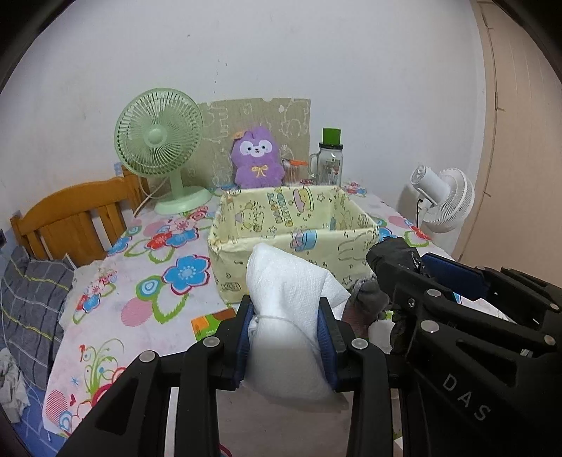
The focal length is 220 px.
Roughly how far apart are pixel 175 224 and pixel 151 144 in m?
0.197

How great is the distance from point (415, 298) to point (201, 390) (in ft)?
0.318

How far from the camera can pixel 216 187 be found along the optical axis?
670 mm

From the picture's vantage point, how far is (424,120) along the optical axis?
2.173ft

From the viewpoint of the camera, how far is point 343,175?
0.750m

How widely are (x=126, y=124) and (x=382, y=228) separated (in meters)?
0.615

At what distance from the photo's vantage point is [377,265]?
5.53 inches

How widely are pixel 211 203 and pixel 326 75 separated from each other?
1.821 feet

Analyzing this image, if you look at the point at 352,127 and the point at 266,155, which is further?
the point at 352,127

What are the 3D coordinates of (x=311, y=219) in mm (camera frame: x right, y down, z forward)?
(48, -46, 374)

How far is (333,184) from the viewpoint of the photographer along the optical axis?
599 mm

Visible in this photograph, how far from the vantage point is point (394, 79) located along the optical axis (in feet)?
1.830

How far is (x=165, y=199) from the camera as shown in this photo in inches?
21.55

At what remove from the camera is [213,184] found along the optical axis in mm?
674

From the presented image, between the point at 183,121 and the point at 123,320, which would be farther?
the point at 183,121

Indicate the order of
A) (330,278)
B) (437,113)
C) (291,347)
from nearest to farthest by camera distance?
(291,347)
(330,278)
(437,113)

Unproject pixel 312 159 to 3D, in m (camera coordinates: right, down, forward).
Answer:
(0.091, -0.266, 0.628)

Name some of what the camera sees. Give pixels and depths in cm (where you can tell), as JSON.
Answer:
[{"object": "grey cloth", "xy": [369, 295], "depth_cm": 22.7}, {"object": "glass jar", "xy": [330, 165]}, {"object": "yellow cartoon box", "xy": [292, 243], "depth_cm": 22.2}, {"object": "wooden chair", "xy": [74, 221]}, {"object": "green fan", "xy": [162, 148], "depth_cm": 38.2}, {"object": "green-orange packet", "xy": [207, 323], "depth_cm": 21.4}]
